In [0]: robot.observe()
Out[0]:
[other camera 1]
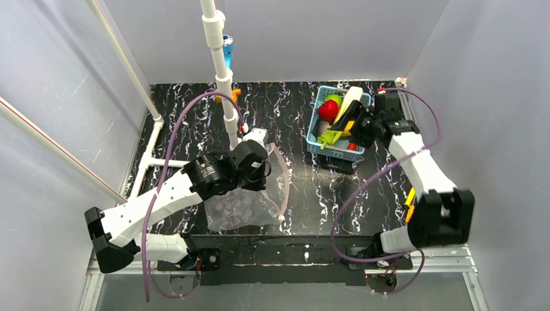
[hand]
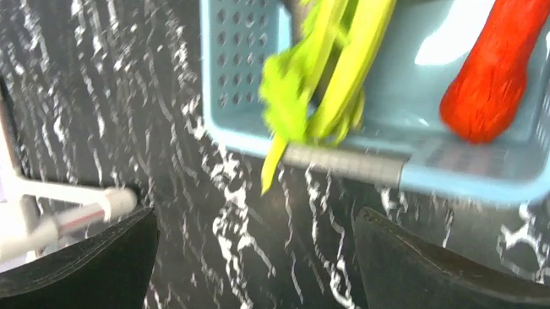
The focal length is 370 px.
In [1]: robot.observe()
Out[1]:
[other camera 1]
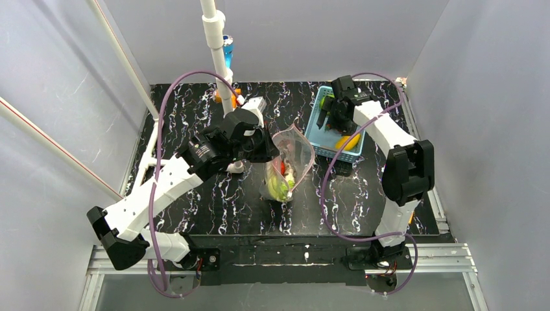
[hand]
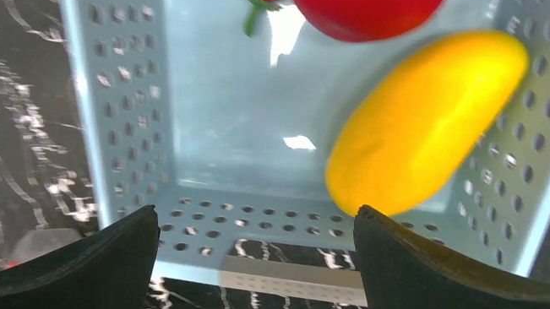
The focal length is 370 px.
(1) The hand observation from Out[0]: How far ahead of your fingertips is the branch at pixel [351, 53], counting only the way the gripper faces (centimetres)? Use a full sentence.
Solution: Moving straight along its axis, the tool tip reaches the level of the branch at pixel [351, 53] after 9.1 centimetres.
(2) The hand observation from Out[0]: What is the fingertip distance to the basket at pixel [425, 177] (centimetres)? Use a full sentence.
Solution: The distance separating the basket at pixel [425, 177] from the fingertips is 9.6 centimetres.
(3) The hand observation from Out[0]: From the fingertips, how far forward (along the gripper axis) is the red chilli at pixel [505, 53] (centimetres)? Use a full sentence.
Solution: Measured along the approach axis, the fingertips are short of the red chilli at pixel [505, 53] by 8.2 centimetres.
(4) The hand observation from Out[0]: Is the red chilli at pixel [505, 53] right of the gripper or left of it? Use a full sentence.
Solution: To bring the tool in line with the red chilli at pixel [505, 53], nudge it right.
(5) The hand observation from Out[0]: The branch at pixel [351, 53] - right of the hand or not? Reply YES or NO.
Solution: YES
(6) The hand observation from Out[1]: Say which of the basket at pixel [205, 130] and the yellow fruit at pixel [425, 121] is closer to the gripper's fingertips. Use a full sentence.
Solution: Of the two candidates, the basket at pixel [205, 130] and the yellow fruit at pixel [425, 121], the one nearest the TCP is the yellow fruit.
